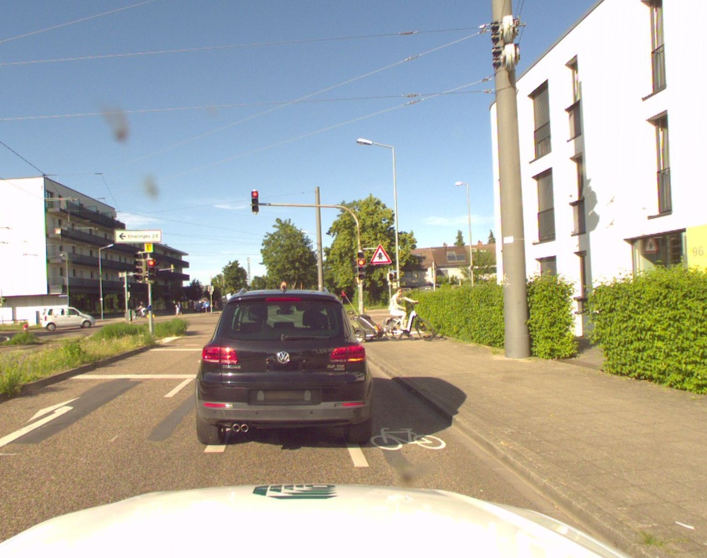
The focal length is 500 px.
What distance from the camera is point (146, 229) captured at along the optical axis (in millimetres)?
18729

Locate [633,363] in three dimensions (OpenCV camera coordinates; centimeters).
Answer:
(423, 131, 842)

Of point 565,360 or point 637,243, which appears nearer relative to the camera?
point 565,360

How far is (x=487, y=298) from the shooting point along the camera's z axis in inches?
534

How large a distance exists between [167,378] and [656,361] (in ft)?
26.8

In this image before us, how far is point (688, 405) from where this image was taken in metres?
6.37

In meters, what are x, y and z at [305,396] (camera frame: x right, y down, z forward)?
(-0.48, 1.10, 4.72)

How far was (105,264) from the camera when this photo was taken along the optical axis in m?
64.8

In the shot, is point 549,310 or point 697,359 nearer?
point 697,359

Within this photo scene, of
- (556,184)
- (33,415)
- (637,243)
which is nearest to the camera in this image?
(33,415)

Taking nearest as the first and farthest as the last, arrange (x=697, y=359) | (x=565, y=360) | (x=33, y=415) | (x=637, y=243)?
1. (x=33, y=415)
2. (x=697, y=359)
3. (x=565, y=360)
4. (x=637, y=243)

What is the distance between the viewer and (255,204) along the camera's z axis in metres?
19.3

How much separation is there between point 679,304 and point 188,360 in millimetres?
9981

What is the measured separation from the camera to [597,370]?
9.09 m

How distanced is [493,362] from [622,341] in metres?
2.61

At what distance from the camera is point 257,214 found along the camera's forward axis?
64.1ft

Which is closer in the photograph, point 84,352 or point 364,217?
point 84,352

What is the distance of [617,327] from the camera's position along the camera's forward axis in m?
8.55

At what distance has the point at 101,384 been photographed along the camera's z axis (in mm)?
8623

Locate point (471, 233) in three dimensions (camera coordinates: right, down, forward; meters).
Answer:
(7.04, -2.79, 32.81)

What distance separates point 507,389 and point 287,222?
6400cm

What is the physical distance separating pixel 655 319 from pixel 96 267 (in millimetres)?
66725

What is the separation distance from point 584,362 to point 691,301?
3.12 meters
